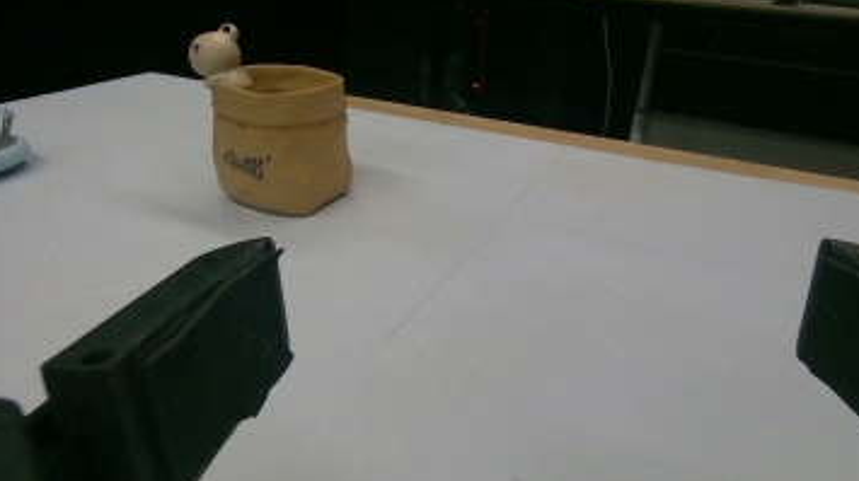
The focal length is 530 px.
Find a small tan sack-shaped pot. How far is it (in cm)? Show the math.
Position in the image: (281, 163)
Opposite edges: (213, 142), (344, 137)
Apparent span = √((344 − 213)² + (142 − 137)²) = 131 px
Actual span ≈ 7.7 cm
Distance = focal length × actual span / apparent span = 530 × 7.7 / 131 = 31.2 cm
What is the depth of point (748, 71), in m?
1.58
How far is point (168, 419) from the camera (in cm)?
6.2
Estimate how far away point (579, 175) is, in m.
0.40
